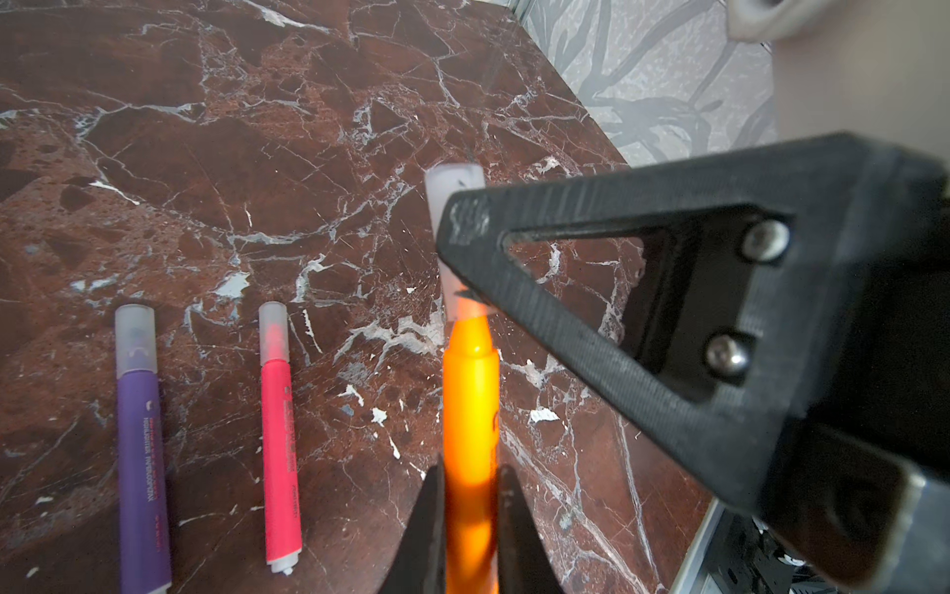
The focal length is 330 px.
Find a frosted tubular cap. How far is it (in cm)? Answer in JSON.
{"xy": [136, 357], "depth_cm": 17.3}
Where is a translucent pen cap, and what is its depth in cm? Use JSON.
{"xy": [272, 312], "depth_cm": 21.1}
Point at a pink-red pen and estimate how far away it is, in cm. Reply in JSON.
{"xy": [282, 498], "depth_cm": 17.3}
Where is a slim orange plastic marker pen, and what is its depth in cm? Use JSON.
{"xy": [470, 364], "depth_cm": 7.8}
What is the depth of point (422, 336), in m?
0.259
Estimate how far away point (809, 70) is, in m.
0.089
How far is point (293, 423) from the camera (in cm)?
19.5
